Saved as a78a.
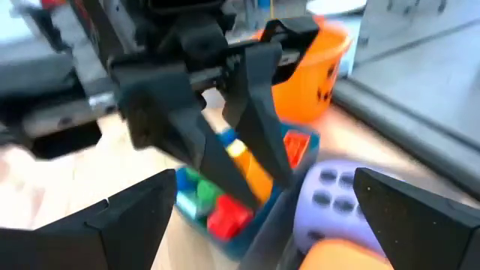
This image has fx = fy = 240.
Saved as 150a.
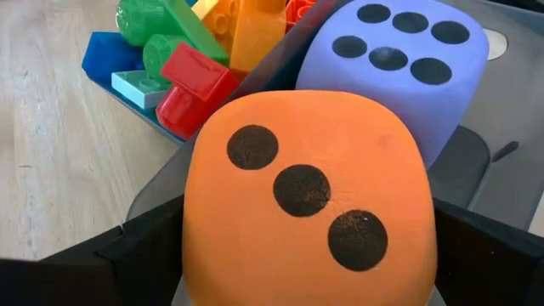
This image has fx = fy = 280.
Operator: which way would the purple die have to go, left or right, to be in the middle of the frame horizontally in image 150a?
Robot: Left
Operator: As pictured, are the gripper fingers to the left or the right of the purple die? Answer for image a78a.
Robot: Left
